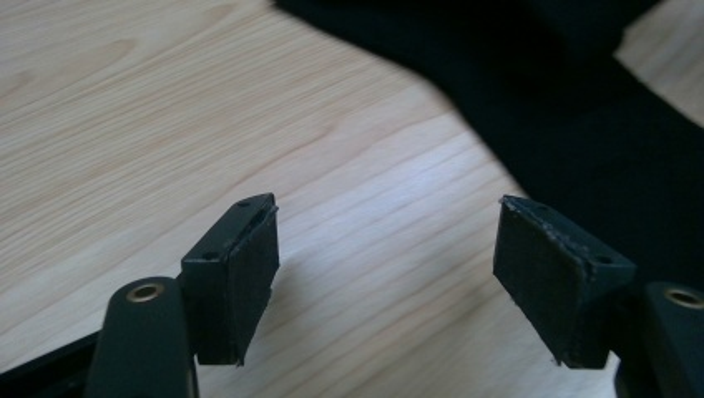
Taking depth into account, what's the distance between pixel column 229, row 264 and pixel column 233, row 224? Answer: Approximately 1.4 centimeters.
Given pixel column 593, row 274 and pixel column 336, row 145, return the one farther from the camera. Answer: Pixel column 336, row 145.
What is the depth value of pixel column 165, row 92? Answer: Approximately 14.9 centimeters.
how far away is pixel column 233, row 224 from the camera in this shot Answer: Approximately 7.7 centimeters.
